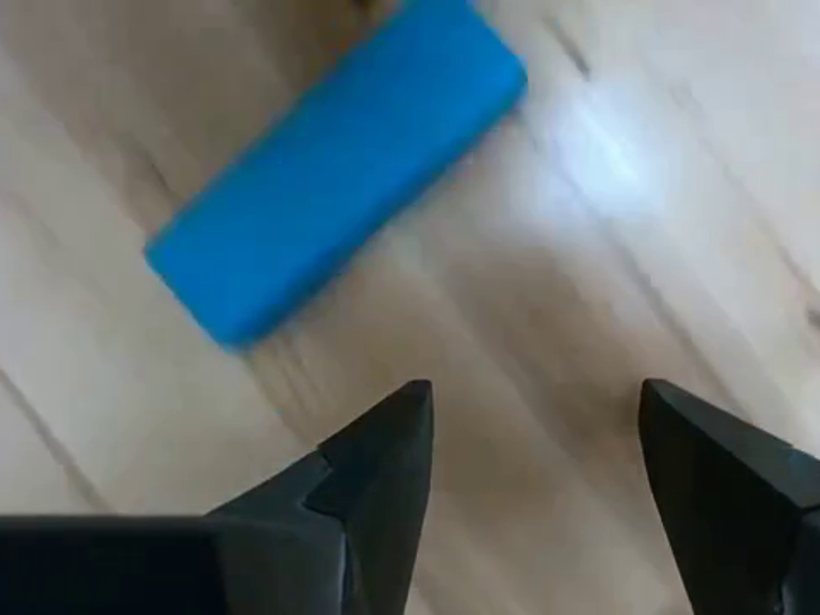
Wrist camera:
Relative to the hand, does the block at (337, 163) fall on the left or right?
Left
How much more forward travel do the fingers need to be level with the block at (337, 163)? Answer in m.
Around 0.012 m
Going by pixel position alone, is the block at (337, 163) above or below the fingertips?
Above
